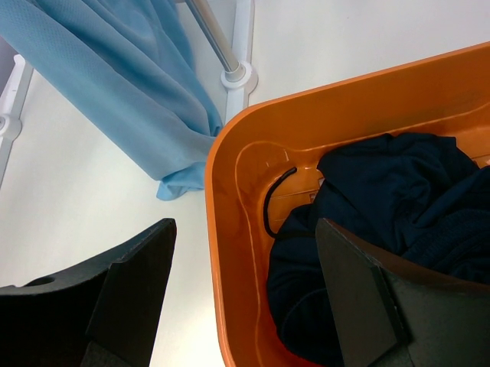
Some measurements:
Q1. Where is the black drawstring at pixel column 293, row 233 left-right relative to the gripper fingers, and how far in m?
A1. right by 0.055m

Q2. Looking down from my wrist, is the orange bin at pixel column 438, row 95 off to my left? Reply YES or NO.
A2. NO

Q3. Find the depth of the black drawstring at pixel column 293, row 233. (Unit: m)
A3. ~0.349m

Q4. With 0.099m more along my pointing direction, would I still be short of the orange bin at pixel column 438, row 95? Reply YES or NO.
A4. YES

